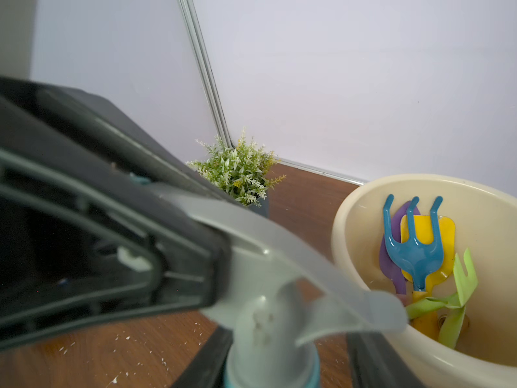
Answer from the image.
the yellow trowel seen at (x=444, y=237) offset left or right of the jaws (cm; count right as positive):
20
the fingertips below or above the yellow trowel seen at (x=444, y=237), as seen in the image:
below
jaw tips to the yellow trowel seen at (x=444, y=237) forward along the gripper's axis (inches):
7
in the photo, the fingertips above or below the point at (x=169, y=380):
above
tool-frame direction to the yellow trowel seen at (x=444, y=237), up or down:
down
